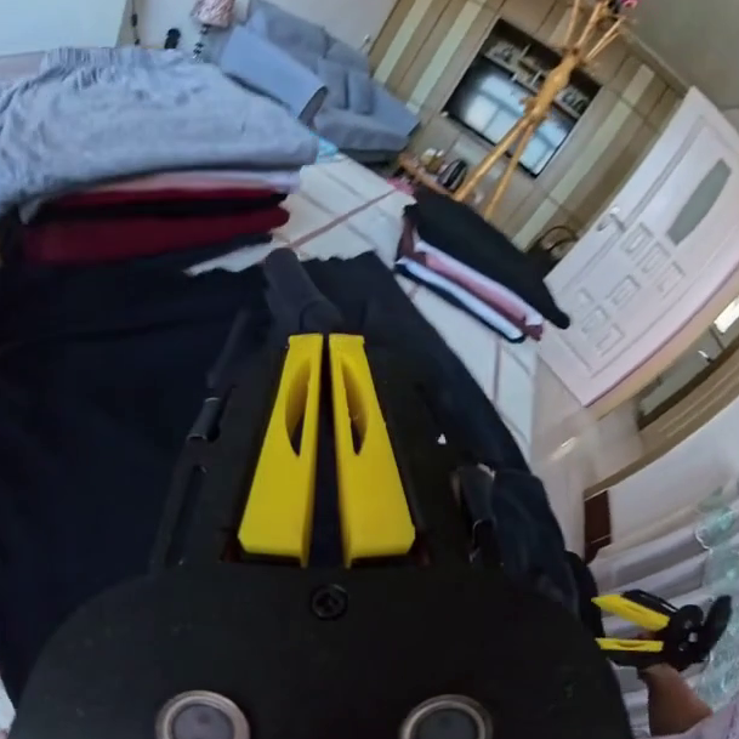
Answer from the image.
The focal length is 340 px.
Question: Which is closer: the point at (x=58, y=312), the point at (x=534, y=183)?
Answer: The point at (x=58, y=312).

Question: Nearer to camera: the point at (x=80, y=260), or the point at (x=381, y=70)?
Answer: The point at (x=80, y=260).

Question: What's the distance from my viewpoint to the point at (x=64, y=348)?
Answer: 19.7 cm.

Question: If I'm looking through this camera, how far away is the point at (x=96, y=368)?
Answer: 20.9 cm.

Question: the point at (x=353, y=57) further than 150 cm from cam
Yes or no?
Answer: Yes.

